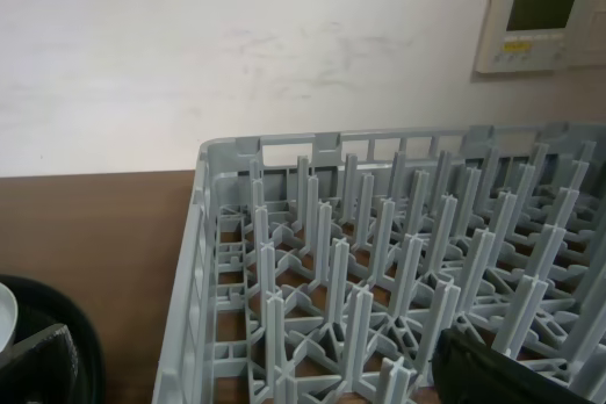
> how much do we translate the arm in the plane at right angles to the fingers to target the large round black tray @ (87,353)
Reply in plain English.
The lateral and vertical move bringing the gripper in line with the large round black tray @ (87,353) is 12.8 centimetres to the left and 15.1 centimetres down.
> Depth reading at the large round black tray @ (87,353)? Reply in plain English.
Looking through the camera, the large round black tray @ (87,353) is about 28.9 centimetres away.
